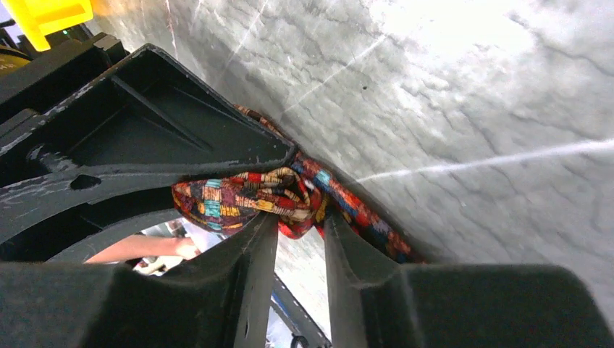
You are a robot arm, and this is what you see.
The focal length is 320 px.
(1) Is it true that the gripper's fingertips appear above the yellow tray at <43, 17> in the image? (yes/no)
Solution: No
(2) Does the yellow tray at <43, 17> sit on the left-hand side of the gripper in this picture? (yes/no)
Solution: Yes
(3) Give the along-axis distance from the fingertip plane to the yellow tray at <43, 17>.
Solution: 8.2 inches
